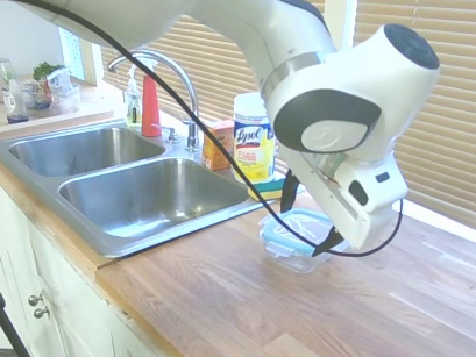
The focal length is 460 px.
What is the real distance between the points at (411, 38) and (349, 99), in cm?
8.6
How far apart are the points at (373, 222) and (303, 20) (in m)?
0.244
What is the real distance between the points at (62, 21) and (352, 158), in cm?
34.1
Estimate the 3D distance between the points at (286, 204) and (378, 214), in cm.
19.1
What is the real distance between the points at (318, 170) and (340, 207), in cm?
6.1
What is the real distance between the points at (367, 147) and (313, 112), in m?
0.110
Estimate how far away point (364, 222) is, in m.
0.572
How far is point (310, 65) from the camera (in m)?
0.450
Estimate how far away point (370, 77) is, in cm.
44.6
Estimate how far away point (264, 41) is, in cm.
49.4
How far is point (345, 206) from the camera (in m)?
0.602
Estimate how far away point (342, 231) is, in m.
0.624
